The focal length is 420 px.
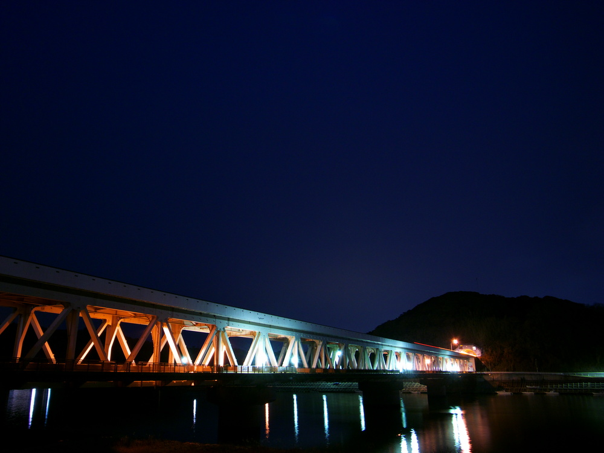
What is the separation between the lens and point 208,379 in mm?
35375

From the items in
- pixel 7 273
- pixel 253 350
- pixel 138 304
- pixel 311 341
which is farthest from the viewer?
pixel 311 341

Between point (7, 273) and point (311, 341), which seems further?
point (311, 341)

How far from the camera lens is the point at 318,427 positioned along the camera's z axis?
5184 centimetres

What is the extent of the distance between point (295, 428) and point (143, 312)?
91.1 ft

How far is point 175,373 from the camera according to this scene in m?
31.9

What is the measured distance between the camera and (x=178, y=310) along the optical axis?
36875 millimetres

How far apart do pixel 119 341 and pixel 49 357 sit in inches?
259

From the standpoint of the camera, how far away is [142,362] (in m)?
30.8

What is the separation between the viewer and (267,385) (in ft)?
148

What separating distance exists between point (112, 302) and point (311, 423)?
36.2 metres

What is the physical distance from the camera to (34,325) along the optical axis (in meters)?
28.0

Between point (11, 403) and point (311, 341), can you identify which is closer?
point (311, 341)

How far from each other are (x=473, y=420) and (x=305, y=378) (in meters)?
26.9

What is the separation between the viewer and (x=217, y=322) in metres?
41.1

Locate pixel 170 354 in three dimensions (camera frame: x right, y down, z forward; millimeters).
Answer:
(-11767, 11444, 37500)

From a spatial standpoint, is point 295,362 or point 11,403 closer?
point 295,362

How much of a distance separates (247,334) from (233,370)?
418 inches

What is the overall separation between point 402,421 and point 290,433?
62.3ft

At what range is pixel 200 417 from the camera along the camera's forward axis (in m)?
64.2

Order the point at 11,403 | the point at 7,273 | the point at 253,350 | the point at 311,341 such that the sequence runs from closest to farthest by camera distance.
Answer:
the point at 7,273, the point at 253,350, the point at 311,341, the point at 11,403

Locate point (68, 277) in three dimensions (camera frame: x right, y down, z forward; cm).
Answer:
(-1526, 334, 2750)

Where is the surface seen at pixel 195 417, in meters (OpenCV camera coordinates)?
(-16.24, 29.12, 64.06)
